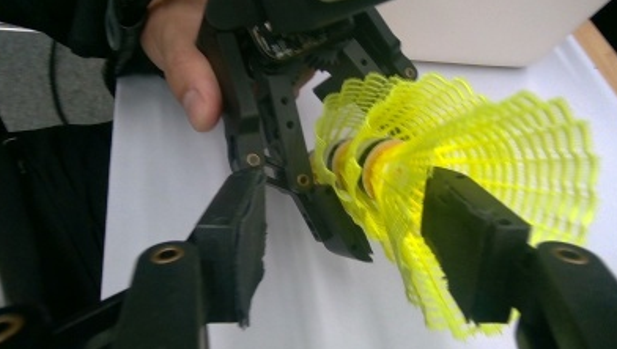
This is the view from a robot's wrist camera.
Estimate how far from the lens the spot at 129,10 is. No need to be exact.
17 cm
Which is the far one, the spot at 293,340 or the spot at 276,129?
the spot at 293,340
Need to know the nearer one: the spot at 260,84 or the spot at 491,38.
the spot at 260,84
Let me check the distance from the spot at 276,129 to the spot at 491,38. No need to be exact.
26 cm
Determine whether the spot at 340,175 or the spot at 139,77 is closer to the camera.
the spot at 340,175
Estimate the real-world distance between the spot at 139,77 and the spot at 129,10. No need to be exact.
8 cm
